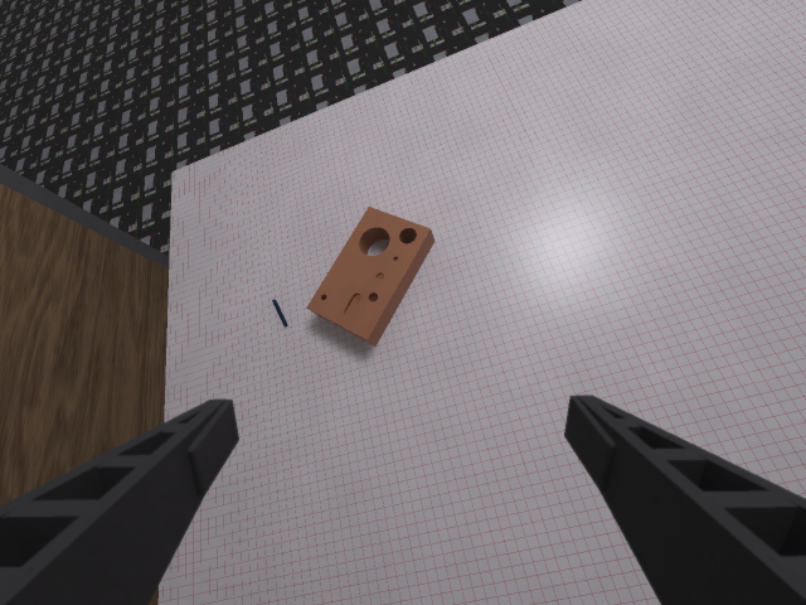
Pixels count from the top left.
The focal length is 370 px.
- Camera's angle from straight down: 25 deg
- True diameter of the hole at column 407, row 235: 0.019 metres
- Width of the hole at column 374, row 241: 0.036 metres
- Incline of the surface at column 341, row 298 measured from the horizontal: 1 deg
